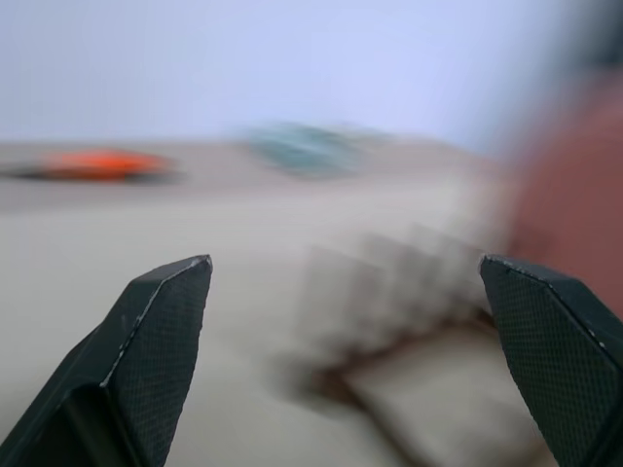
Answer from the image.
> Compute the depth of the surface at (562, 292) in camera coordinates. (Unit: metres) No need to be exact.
0.07 m.
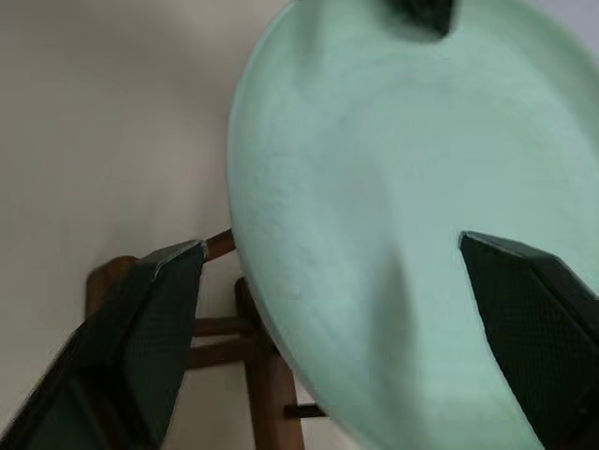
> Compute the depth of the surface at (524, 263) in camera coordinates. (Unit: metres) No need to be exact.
0.07 m.
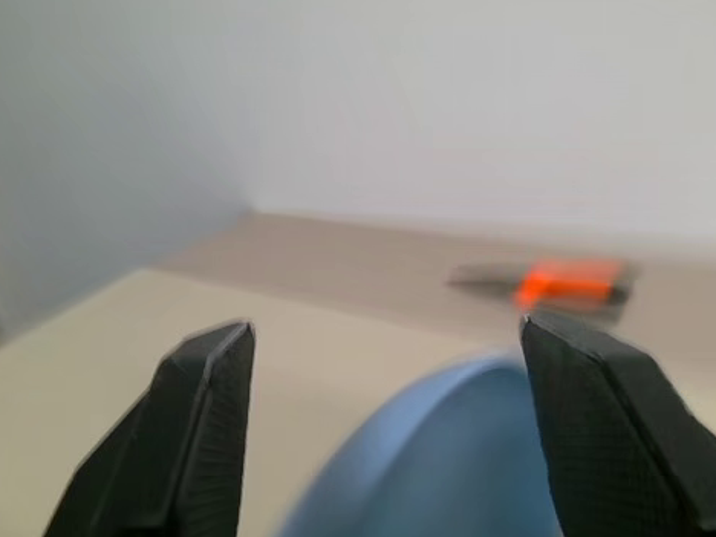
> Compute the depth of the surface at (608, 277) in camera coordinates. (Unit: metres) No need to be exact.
0.54 m.
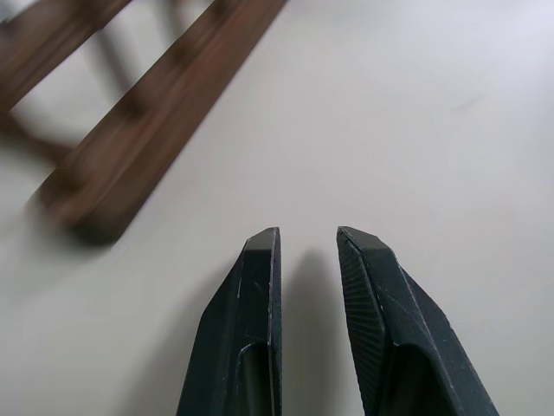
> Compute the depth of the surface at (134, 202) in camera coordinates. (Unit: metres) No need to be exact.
0.13 m.
